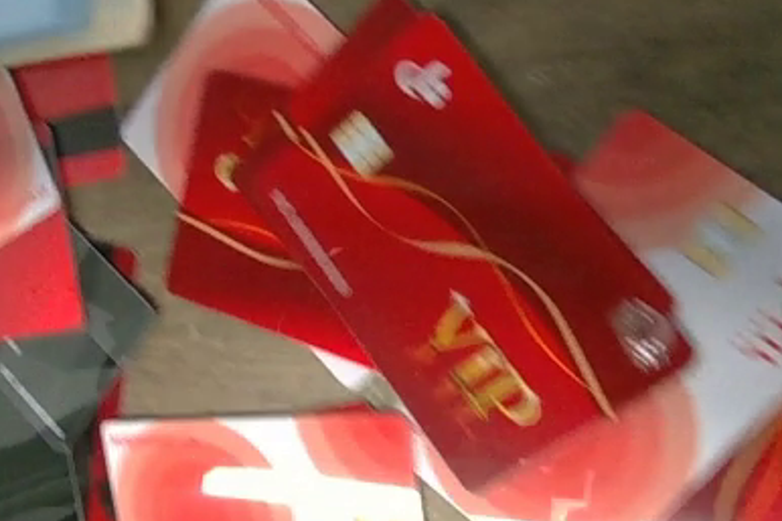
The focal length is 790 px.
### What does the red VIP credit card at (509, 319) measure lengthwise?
roughly 3.6 inches

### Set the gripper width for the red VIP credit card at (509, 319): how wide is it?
roughly 2.1 inches

